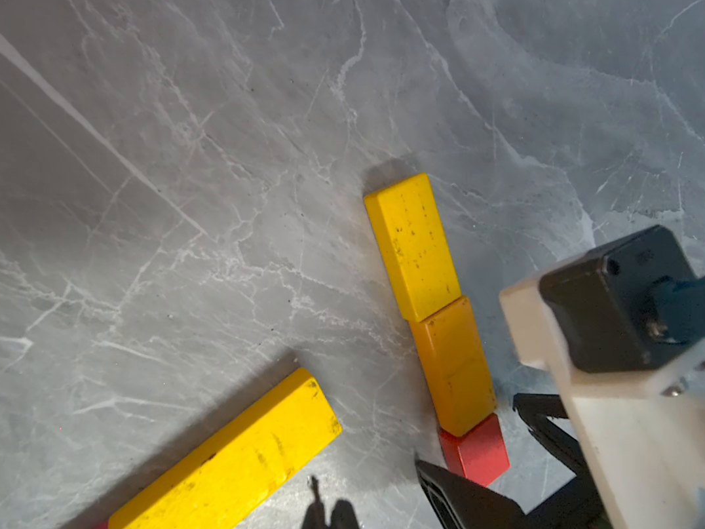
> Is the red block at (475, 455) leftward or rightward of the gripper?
right
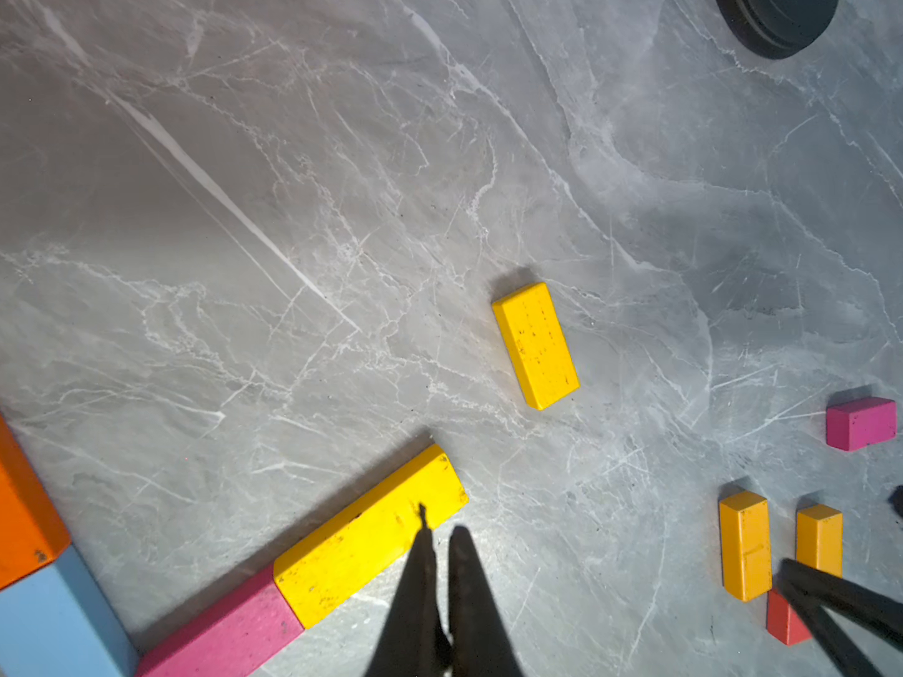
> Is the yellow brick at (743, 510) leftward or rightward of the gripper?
right
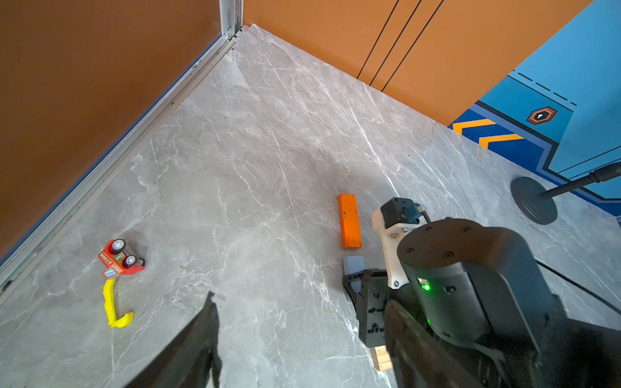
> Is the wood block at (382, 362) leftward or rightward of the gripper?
right
